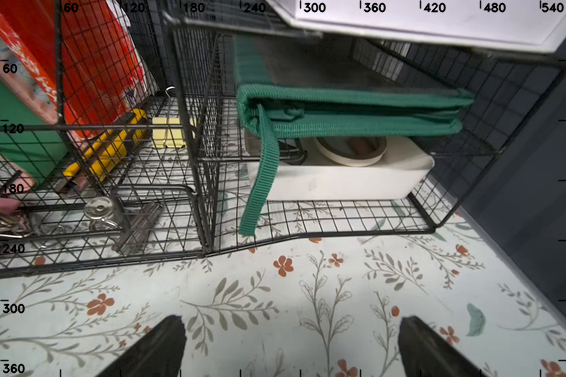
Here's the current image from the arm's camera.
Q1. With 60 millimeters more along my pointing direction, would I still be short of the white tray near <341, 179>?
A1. Yes

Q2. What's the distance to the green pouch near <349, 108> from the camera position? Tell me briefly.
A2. Somewhere near 158 millimeters.

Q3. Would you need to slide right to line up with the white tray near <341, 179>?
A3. Yes

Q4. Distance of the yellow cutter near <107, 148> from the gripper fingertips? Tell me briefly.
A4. 262 millimeters.

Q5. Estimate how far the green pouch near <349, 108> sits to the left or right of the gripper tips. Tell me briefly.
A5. About 36 millimeters right, I think.

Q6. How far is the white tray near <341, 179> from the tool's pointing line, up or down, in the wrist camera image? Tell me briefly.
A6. A correction of 10 millimeters up.

